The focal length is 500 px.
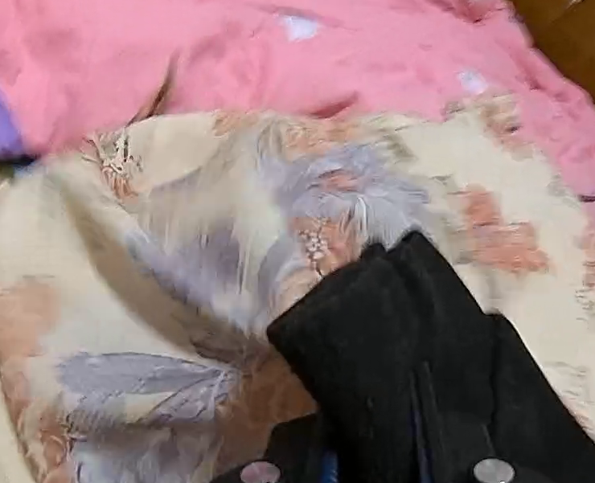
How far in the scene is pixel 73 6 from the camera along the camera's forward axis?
34.1 cm

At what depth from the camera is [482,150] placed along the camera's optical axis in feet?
1.462

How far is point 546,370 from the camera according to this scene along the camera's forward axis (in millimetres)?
302

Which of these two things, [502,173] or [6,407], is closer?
[6,407]

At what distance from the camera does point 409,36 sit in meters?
0.730

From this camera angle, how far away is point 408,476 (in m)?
0.087

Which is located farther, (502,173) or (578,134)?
(578,134)

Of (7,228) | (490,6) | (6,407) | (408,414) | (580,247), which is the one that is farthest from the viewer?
(490,6)

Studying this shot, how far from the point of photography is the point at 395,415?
0.093m

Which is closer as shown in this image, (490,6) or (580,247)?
(580,247)

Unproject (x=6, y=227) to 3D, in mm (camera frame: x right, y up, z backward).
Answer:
(-127, 7, -187)

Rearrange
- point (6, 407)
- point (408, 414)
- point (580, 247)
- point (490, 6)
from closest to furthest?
point (408, 414), point (6, 407), point (580, 247), point (490, 6)

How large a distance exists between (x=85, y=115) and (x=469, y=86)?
56.4 centimetres

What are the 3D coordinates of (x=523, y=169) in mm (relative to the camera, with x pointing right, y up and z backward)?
(238, 78, -482)

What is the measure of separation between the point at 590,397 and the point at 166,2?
0.483 meters

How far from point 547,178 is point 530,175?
5.0 cm

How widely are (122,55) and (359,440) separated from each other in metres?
0.348

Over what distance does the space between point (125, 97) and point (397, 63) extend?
0.412 metres

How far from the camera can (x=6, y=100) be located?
0.307 meters

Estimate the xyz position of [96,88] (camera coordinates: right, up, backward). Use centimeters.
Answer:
(-15.3, 11.2, -33.5)

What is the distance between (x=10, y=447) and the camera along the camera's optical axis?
15.0cm

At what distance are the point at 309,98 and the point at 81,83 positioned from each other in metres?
0.219

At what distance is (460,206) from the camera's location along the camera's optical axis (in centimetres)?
36.2
